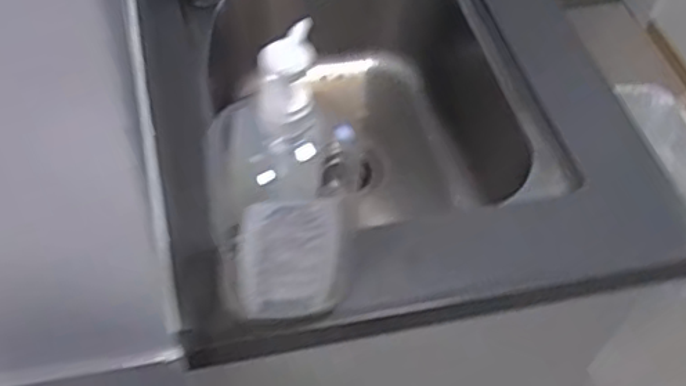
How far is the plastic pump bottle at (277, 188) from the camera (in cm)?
62.9
